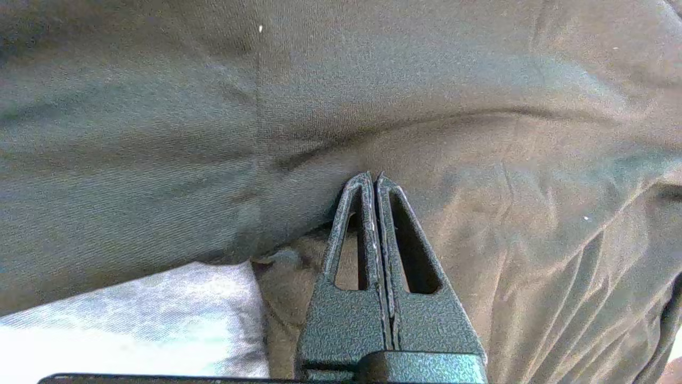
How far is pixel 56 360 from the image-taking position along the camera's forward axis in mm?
90

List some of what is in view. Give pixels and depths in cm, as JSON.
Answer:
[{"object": "garment", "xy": [479, 107], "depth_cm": 14.2}]

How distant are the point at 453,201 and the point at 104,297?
0.404ft

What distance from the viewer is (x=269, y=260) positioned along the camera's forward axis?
116mm

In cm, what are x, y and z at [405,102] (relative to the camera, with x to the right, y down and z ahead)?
(2.3, -3.3, 12.2)

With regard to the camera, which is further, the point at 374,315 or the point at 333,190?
the point at 333,190

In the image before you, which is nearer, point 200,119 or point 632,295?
point 200,119

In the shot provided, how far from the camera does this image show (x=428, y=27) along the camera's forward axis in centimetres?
12.8

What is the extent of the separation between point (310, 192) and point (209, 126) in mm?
36

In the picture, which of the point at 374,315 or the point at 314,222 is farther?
the point at 314,222

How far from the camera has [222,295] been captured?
112 mm

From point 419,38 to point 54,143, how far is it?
11.4 centimetres

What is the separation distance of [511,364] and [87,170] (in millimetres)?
210

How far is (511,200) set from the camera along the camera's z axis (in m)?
0.159

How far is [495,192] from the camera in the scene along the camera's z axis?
154mm

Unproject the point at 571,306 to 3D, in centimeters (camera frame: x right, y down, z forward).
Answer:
(13.5, 6.4, 20.1)

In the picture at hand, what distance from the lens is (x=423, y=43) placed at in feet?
0.413

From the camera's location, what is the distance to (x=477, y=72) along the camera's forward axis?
0.138m
